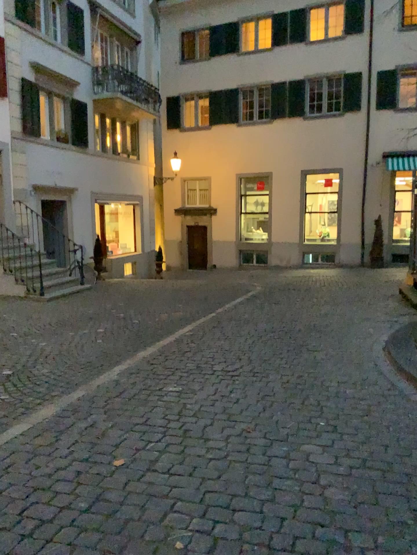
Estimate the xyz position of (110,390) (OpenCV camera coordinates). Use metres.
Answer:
(-0.87, 1.08, 4.15)

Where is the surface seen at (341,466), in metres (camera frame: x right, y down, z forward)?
(0.79, 1.16, 2.72)

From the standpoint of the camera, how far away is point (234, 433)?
3.19 m

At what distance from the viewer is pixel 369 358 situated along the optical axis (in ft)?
16.2

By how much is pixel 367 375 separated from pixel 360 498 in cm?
216

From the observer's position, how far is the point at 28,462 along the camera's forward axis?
2.82m

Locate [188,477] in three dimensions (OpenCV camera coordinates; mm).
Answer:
(-107, 1176, 2625)

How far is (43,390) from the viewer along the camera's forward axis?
13.6 feet

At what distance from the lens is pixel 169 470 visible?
270 centimetres

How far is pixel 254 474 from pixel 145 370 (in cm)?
230

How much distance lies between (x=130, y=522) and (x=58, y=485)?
0.55 metres

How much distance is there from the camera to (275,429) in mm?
3256

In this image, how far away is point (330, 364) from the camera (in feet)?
15.7

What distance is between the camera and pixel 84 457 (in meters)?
2.87

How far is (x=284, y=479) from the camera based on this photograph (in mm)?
2586
